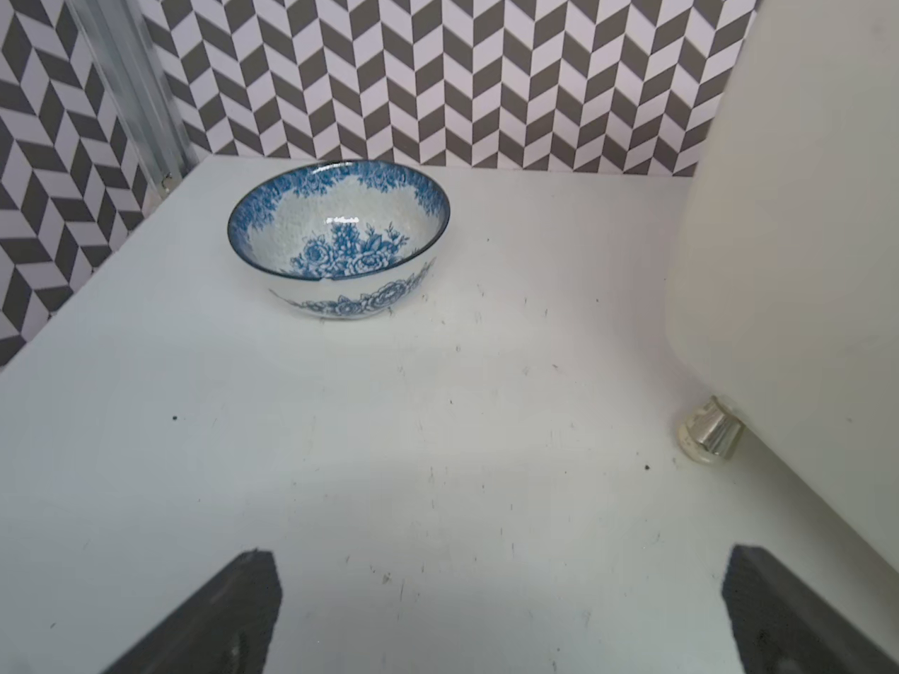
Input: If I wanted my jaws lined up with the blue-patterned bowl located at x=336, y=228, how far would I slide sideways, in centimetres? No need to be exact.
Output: From here, 9 centimetres left.
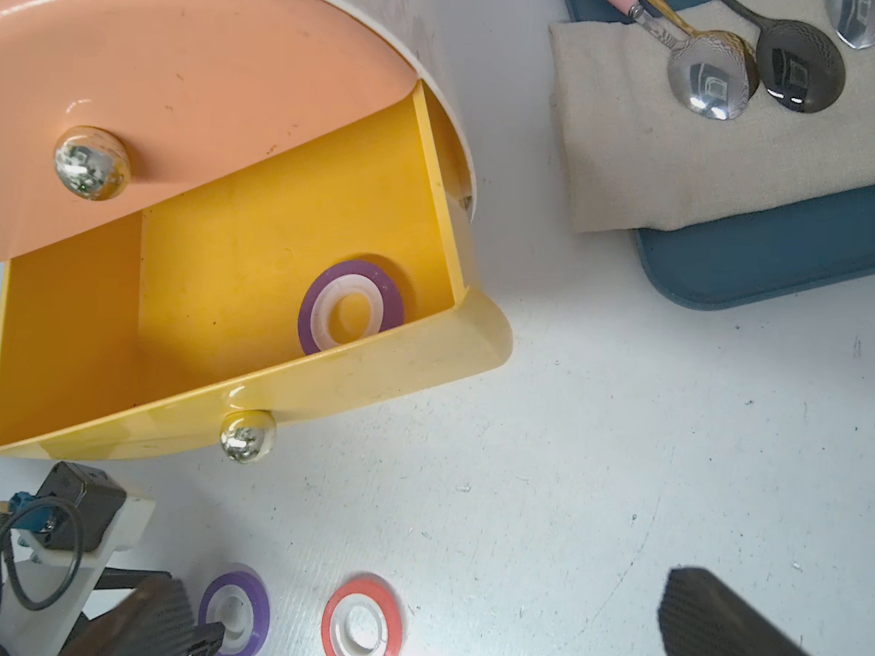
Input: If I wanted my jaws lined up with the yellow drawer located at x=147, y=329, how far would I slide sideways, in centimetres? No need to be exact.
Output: From here, 15 centimetres left.
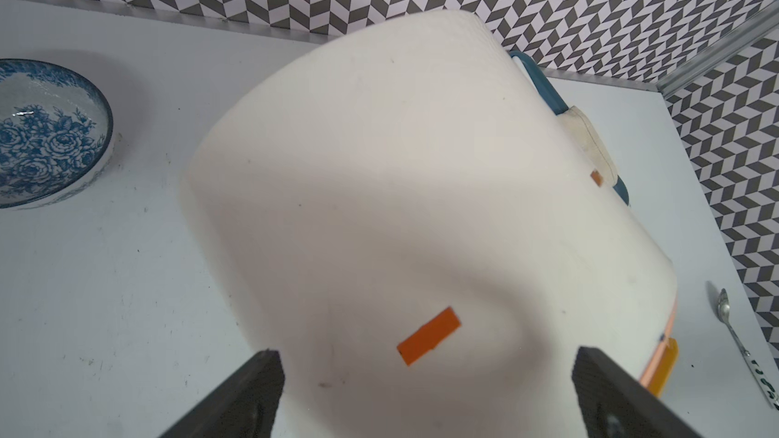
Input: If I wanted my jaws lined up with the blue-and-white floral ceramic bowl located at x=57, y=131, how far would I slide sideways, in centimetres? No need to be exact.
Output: From here, 32 centimetres left.
